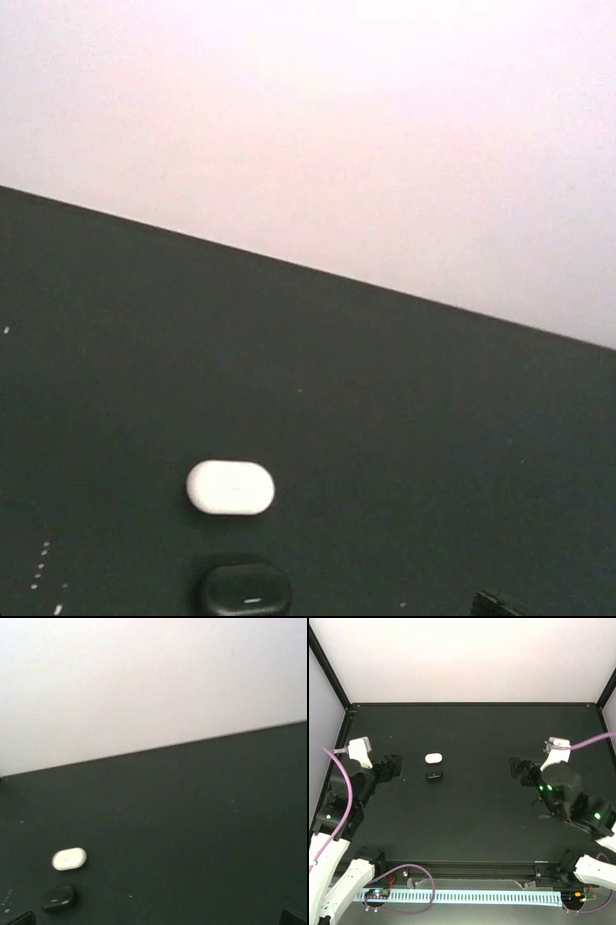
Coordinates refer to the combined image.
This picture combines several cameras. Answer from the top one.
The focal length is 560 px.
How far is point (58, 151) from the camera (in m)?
0.592
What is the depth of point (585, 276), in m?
0.725
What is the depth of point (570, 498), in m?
0.550
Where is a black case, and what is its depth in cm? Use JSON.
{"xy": [244, 592], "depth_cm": 37.6}
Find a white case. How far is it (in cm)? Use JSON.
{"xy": [230, 488], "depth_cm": 41.0}
